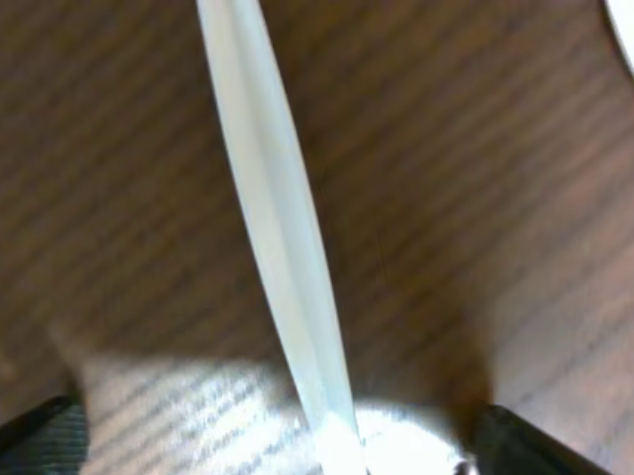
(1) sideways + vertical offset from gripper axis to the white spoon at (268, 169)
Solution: 0.1 cm to the left, 5.3 cm up
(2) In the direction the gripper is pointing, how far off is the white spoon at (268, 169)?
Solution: About 0.6 cm
